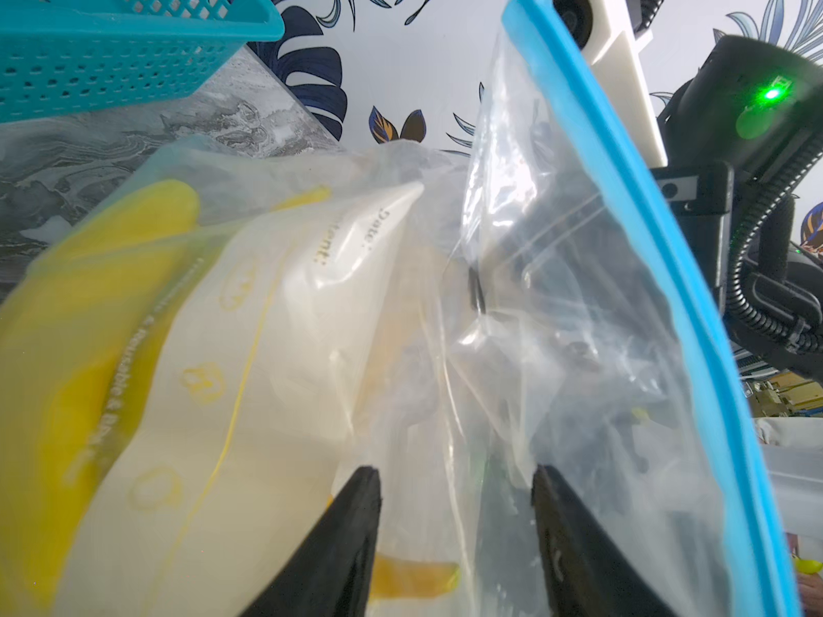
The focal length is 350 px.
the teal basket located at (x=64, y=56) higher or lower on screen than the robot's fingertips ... Higher.
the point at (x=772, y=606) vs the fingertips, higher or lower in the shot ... Lower.
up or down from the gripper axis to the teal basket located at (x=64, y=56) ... Up.
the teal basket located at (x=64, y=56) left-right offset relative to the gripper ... Left by 220 millimetres.
